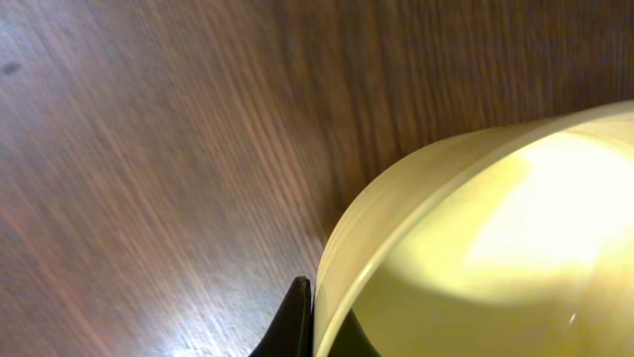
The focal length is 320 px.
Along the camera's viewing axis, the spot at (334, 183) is 10 cm out.
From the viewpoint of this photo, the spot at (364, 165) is 10 cm away.
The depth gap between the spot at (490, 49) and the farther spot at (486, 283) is 3 cm.
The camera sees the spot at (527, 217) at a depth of 11 cm.
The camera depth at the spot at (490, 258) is 12 cm.
